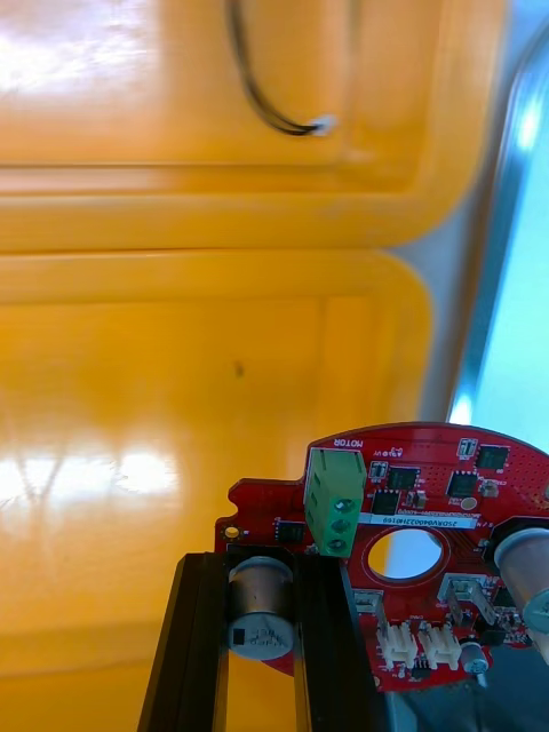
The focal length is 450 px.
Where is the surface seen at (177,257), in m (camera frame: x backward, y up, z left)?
(-0.126, 0.027, 0.024)

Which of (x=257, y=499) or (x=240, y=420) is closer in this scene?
(x=257, y=499)

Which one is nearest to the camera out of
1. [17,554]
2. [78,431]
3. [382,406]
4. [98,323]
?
[382,406]

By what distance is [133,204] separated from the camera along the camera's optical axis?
119 millimetres

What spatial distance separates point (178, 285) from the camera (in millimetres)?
129

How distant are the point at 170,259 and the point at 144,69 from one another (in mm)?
86

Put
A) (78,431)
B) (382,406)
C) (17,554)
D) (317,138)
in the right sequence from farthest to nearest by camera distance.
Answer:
(17,554)
(78,431)
(317,138)
(382,406)

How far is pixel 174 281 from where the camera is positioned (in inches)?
5.06

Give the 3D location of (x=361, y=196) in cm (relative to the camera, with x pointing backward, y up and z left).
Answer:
(-12.5, 4.4, -2.7)

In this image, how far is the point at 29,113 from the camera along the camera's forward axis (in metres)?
0.162

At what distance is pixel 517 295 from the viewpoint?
213 millimetres

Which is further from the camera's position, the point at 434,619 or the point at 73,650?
the point at 73,650

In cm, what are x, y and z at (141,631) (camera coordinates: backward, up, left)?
(-28.4, -17.7, 7.8)

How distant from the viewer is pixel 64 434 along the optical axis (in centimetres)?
21.9

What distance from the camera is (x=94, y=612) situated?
0.892 feet

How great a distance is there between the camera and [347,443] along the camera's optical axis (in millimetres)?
107

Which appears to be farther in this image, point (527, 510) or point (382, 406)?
point (382, 406)

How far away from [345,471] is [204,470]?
0.149 metres

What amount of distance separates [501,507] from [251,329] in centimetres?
12.6

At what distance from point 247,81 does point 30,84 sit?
0.078 meters

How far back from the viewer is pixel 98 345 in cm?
20.2

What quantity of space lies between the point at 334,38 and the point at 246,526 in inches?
6.69

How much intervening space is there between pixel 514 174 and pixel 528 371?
0.330ft
